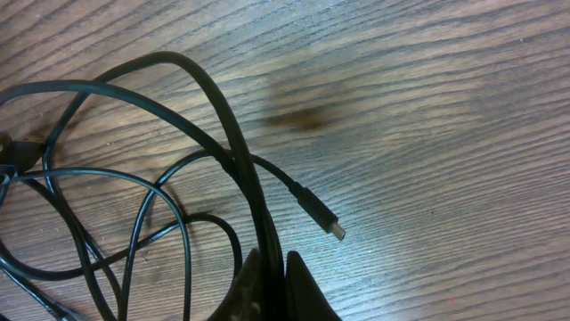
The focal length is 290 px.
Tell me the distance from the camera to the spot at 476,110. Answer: approximately 16.8cm
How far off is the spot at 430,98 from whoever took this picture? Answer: approximately 16.8cm
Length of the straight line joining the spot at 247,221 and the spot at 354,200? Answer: approximately 7.5cm
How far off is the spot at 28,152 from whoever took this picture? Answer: approximately 18.4cm
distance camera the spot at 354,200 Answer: approximately 19.1cm
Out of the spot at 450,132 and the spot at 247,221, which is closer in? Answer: the spot at 450,132
